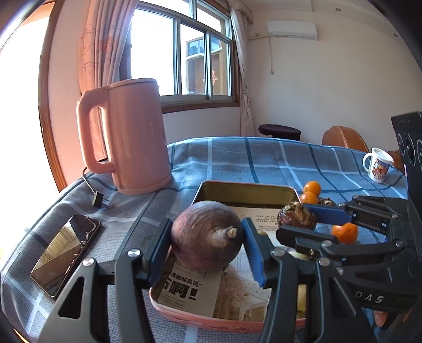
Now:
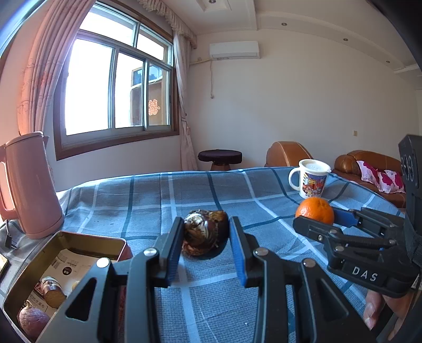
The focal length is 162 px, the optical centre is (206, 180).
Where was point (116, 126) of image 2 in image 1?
[183, 92]
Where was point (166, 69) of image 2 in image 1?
[226, 41]
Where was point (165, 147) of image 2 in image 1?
[227, 117]
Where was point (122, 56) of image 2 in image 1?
[183, 27]
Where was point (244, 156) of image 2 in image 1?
[302, 134]
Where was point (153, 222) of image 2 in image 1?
[279, 178]
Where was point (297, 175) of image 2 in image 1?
[369, 159]
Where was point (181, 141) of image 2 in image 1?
[241, 112]
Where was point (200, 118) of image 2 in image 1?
[260, 92]
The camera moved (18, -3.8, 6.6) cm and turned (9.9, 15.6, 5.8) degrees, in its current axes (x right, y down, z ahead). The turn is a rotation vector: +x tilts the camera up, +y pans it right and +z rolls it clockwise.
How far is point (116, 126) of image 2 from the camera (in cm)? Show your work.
In image 1: (183, 92)
Lens distortion: too large to triangulate
Depth by eye ≈ 133.8 cm
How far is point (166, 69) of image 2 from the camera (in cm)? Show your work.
In image 1: (226, 41)
Lens distortion: too large to triangulate
Depth by eye ≈ 186.6 cm
